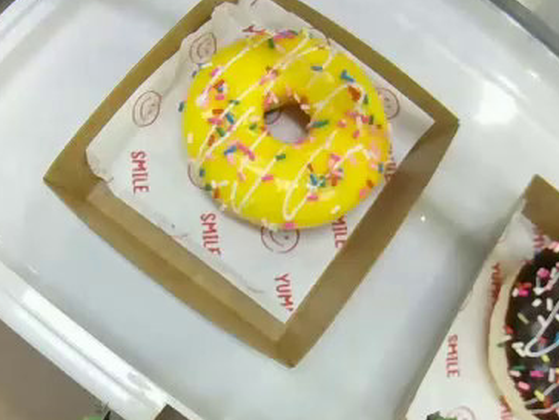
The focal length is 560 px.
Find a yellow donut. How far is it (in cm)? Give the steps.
Position in the image: (275, 183)
Edges: (213, 59), (357, 203)
Size in the image = √((357 − 213)² + (203 − 59)²) = 204 px
Physical size ≈ 8.8 cm
Distance = focal length × physical size ÷ size in the image = 560 × 8.8 ÷ 204 = 24.2 cm
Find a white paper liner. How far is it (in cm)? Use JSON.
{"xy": [135, 153], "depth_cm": 24.7}
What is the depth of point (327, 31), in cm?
24.8
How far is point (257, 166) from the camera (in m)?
0.225
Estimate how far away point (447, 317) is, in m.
0.256
